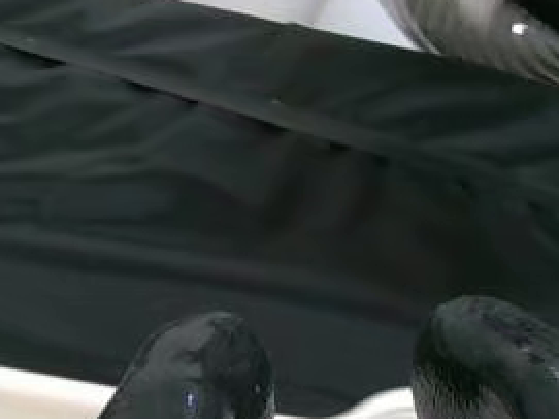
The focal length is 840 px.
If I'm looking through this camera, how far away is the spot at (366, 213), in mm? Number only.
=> 380
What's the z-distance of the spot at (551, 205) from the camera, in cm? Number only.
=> 39.2
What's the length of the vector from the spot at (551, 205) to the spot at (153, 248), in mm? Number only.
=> 184
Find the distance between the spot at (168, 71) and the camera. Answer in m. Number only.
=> 0.494
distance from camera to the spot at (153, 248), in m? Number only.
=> 0.350
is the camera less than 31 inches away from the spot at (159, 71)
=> Yes.
